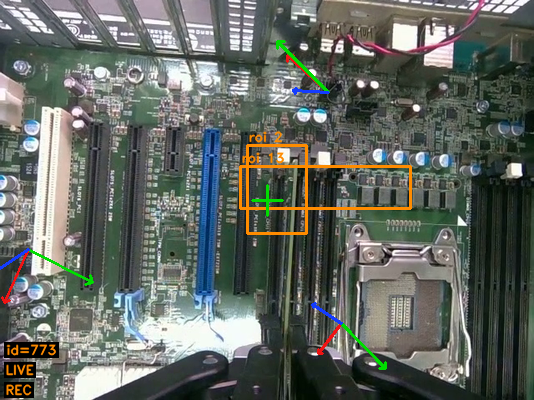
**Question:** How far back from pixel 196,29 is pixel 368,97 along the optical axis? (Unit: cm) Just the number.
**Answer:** 3.7

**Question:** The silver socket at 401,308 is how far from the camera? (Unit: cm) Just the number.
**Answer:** 19.4

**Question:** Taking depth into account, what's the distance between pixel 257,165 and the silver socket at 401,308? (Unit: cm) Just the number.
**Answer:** 12.0

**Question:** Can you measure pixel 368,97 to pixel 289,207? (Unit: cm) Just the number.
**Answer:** 8.3

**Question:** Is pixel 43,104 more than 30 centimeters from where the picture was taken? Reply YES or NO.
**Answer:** NO.

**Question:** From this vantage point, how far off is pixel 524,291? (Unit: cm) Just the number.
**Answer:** 20.2

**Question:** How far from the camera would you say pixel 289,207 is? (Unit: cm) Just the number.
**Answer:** 18.6

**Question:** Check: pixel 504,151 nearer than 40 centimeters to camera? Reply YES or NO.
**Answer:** YES.

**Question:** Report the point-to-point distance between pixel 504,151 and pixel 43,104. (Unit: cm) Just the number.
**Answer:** 27.5

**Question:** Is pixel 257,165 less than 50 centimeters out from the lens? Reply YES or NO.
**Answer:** YES.

